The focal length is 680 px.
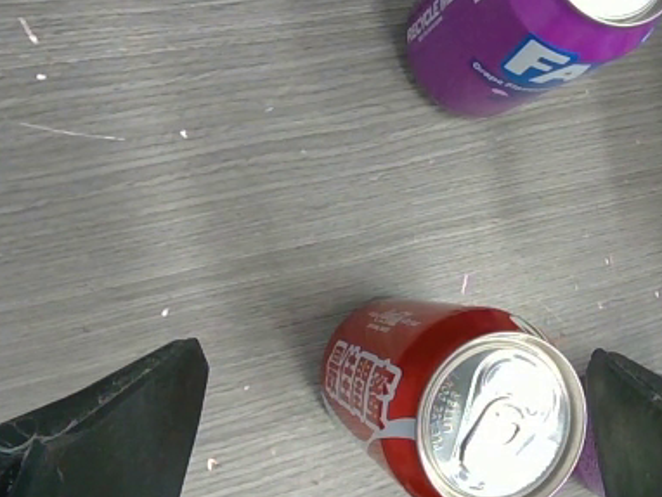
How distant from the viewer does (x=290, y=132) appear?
0.29 m

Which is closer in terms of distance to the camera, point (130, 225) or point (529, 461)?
point (529, 461)

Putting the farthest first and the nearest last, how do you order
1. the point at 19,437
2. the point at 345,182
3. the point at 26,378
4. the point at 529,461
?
the point at 345,182
the point at 26,378
the point at 529,461
the point at 19,437

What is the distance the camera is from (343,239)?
11.76 inches

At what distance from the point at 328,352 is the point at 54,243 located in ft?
0.38

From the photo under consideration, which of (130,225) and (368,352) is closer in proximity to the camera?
(368,352)

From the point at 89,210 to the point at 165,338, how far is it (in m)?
0.06

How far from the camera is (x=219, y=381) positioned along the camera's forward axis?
28.6 centimetres

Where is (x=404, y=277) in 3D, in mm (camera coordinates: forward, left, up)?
(304, -33, -13)

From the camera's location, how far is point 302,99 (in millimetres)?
297

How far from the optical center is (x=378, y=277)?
0.988ft

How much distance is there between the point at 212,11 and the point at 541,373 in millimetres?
199

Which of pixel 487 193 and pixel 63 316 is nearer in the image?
pixel 63 316

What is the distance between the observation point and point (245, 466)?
0.941 ft

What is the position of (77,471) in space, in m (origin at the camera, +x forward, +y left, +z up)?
(0.094, 0.034, -0.030)

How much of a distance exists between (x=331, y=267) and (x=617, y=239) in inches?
5.78

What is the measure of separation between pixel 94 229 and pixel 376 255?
11.6 cm

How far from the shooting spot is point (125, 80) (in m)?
0.28

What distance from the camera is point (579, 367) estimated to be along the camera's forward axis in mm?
322

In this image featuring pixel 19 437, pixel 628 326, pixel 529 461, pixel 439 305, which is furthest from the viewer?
pixel 628 326

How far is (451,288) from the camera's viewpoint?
1.012ft

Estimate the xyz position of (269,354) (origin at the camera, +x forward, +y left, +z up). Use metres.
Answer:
(0.290, 0.026, -0.045)

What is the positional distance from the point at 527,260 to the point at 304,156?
116 mm
